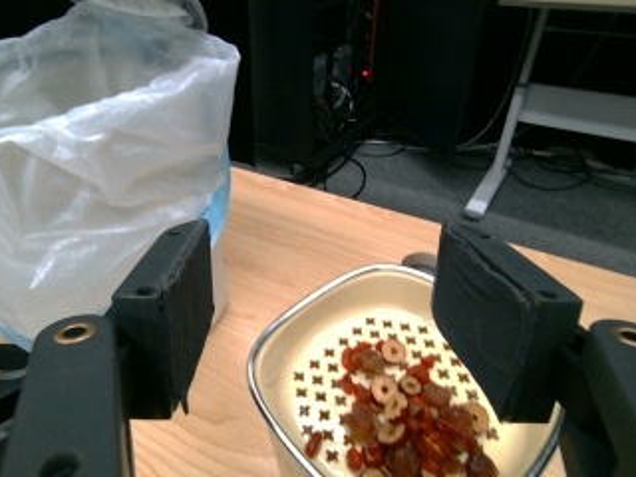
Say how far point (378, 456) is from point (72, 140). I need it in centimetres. 22.1
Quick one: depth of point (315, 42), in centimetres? 166.5
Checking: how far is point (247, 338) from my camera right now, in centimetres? 40.5
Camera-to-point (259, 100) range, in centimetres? 167.9
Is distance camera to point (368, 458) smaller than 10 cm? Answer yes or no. No
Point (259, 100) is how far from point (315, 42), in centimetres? 30.6
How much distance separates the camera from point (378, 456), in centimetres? 21.2
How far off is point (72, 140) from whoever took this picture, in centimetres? 21.2
